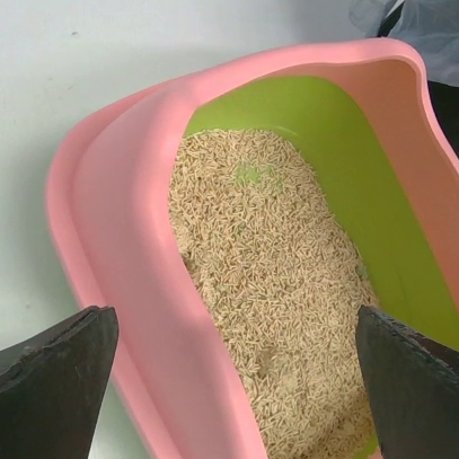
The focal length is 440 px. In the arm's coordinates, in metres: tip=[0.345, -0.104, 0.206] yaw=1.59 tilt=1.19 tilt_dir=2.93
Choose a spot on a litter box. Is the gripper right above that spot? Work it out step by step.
Litter box: pixel (349, 102)
Where the gripper would land: (174, 329)
Error right in the picture: about 0.155 m
Error up in the picture: about 0.190 m
Picture right, in the arm's axes = (cos(yaw), sin(yaw)) = (cos(1.59), sin(1.59)) = (-0.019, 1.000)
Picture up, in the arm's axes = (-sin(yaw), cos(yaw)) = (-1.000, -0.019)
Move = error right * picture right + error up * picture up = 0.155 * (-0.019, 1.000) + 0.190 * (-1.000, -0.019) = (-0.193, 0.151) m
Target = tip + move = (0.345, -0.104) + (-0.193, 0.151) = (0.152, 0.047) m
Length of the move = sqrt((-0.193)^2 + 0.151^2) = 0.245 m
Lined up (within 0.02 m)? 0.245 >= 0.02, so no
